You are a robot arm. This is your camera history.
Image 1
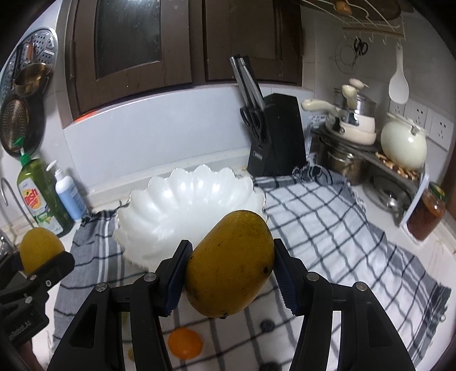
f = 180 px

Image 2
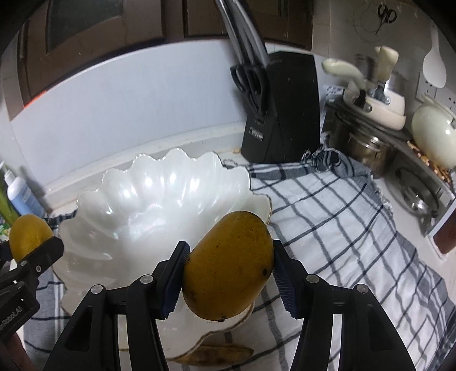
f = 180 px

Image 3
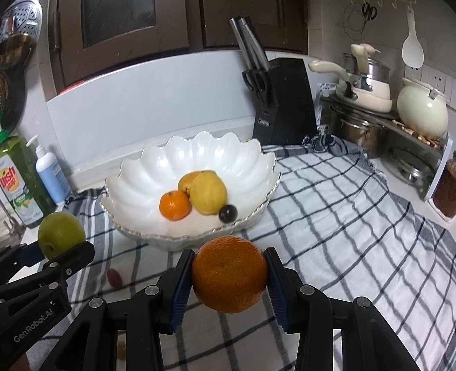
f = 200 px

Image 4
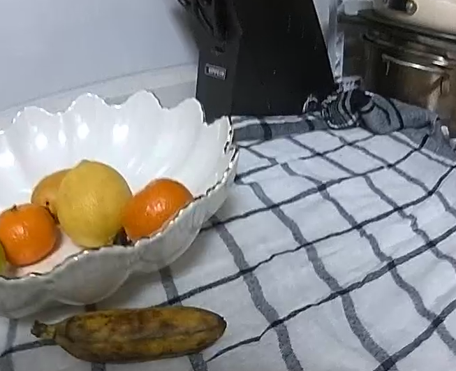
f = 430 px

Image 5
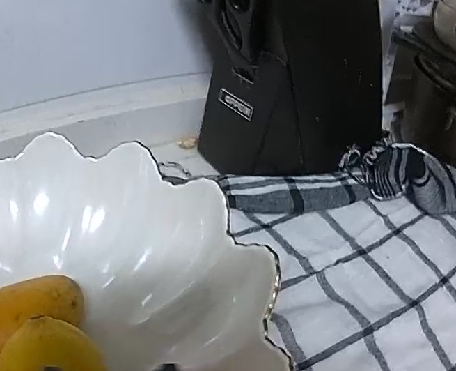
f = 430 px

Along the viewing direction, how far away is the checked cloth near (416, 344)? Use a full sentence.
The checked cloth near (416, 344) lies at roughly 0.259 m from the camera.
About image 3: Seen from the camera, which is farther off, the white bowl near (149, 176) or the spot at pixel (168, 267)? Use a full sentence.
Of the white bowl near (149, 176) and the spot at pixel (168, 267), the more remote from the camera is the white bowl near (149, 176).
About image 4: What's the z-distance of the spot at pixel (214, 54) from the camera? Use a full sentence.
The spot at pixel (214, 54) is at a depth of 0.487 m.
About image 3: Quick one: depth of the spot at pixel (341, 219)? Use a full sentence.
Measured from the camera, the spot at pixel (341, 219) is 0.276 m away.
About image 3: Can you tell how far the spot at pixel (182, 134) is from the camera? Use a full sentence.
The camera is separated from the spot at pixel (182, 134) by 0.473 m.
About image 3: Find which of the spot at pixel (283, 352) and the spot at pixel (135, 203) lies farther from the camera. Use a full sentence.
When the spot at pixel (283, 352) and the spot at pixel (135, 203) are compared by camera distance, the farther is the spot at pixel (135, 203).
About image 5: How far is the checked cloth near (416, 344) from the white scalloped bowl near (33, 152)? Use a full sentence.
In the real scene, the checked cloth near (416, 344) and the white scalloped bowl near (33, 152) are separated by 0.292 m, point to point.
